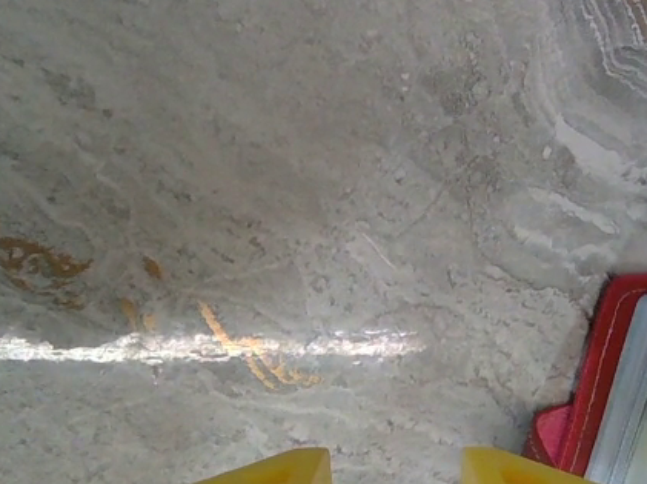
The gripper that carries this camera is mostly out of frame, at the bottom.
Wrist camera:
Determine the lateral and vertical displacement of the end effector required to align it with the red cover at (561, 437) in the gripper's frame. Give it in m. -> Move the gripper 0.049m to the right and 0.053m down.
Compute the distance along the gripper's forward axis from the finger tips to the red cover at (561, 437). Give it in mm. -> Approximately 68mm.
